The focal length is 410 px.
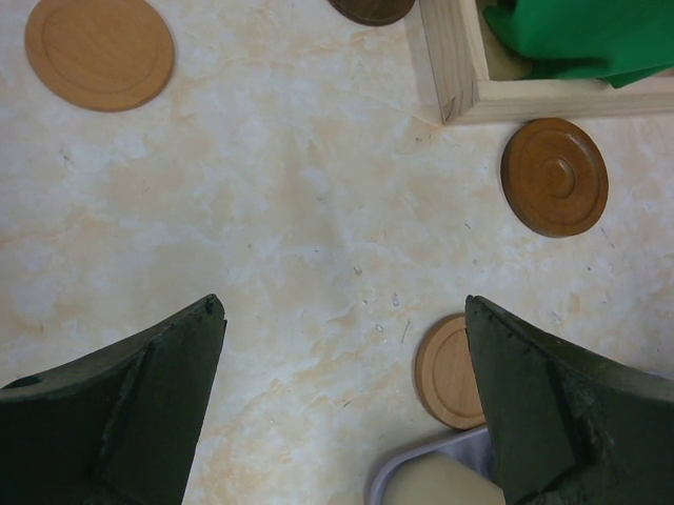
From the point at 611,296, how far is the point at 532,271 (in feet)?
0.298

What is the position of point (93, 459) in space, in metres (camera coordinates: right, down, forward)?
(-0.044, 0.037, 0.072)

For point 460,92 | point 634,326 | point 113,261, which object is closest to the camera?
point 113,261

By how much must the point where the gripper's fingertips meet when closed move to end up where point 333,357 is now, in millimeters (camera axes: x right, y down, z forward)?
(-8, 57, 153)

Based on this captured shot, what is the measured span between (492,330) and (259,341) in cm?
19.9

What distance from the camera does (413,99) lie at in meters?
0.345

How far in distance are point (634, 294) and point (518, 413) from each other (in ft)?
1.211

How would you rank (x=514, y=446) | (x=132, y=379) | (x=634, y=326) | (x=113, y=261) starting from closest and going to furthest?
(x=132, y=379)
(x=514, y=446)
(x=113, y=261)
(x=634, y=326)

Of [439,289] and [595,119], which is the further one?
[595,119]

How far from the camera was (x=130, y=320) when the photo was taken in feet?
0.876

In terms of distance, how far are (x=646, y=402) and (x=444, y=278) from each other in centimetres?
27.6

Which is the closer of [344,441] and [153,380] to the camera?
[153,380]

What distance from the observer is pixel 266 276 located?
295mm

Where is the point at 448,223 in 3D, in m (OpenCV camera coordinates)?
(0.088, -0.025, 0.341)

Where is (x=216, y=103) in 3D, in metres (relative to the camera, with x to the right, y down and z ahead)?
(-0.092, -0.109, 0.299)

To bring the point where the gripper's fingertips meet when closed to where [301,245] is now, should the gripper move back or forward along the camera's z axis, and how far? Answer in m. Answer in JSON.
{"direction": "forward", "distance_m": 0.155}

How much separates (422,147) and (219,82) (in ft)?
0.548

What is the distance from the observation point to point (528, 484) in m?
0.099

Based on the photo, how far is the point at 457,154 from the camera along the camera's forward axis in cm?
35.1

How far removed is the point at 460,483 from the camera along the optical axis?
265 mm

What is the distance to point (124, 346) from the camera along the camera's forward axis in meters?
0.097

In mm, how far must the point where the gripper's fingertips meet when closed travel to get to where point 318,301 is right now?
156

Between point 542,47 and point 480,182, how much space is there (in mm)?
114

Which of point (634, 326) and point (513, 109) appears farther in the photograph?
point (634, 326)

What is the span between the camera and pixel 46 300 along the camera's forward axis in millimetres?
255

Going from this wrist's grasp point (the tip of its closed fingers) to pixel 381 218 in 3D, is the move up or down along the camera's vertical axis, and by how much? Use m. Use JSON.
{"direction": "up", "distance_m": 0.047}

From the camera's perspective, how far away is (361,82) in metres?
0.333
